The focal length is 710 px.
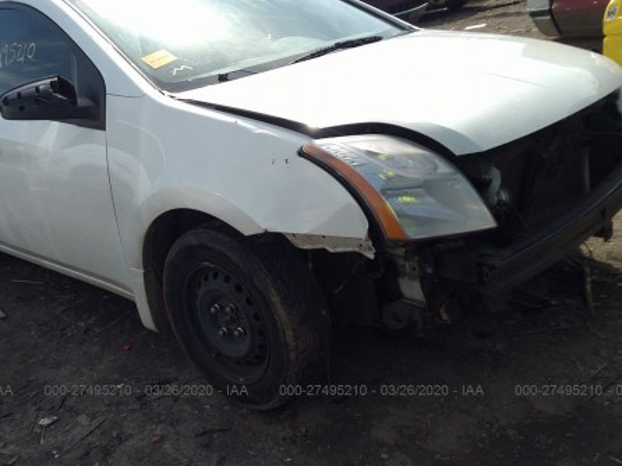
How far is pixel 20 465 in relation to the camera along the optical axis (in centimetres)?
286

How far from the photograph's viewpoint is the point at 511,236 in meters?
2.55

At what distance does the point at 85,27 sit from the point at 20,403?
1786 millimetres

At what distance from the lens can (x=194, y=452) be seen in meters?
2.77

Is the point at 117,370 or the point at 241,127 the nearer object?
the point at 241,127

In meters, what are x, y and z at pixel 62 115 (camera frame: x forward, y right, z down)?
(2.93, -1.06, -0.50)

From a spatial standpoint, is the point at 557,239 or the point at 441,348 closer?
the point at 557,239

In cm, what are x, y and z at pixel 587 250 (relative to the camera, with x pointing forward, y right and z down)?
(387, 148, 9)

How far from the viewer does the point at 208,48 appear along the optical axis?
3113 millimetres

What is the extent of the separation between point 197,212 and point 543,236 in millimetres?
1281

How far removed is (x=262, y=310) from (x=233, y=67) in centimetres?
113

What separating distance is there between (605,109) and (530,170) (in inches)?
31.7

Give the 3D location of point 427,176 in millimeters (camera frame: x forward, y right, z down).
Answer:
(2286, 372, -182)

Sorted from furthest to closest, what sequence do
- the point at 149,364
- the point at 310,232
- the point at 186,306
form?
the point at 149,364 > the point at 186,306 > the point at 310,232

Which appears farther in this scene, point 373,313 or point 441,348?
point 441,348

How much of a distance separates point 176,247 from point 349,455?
1.02m

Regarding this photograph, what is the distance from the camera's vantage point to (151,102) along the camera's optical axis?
276 centimetres

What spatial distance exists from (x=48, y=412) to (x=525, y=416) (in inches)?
81.6

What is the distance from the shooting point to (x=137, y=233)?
2.89 m

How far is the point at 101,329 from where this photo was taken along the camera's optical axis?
3825 millimetres

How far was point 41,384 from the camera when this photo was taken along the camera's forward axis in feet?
11.3

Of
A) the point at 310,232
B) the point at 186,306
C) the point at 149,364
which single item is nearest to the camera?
the point at 310,232

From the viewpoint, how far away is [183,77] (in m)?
2.92
